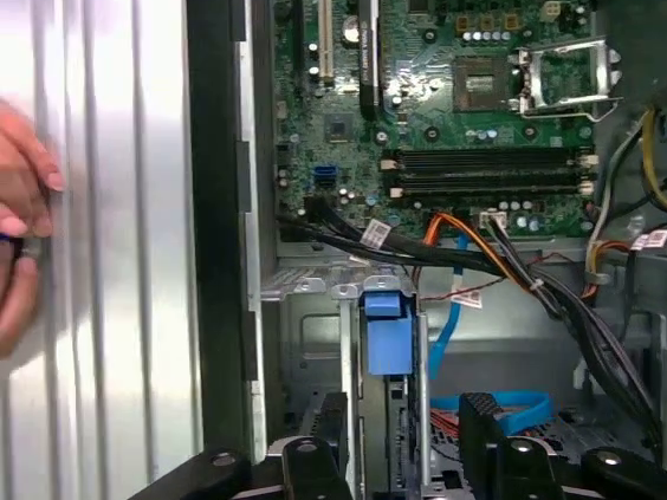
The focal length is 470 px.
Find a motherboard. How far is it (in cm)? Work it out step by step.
Pixel: (403, 124)
Opposite edges: (276, 91), (585, 91)
Span in the image = 585 - 276 = 309 px
True span ~ 23.6 cm
Distance = focal length * true span / span in the image = 470 * 23.6 / 309 = 35.9 cm
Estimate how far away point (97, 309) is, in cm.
38.2
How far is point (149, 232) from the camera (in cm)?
38.0
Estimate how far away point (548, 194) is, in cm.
35.8
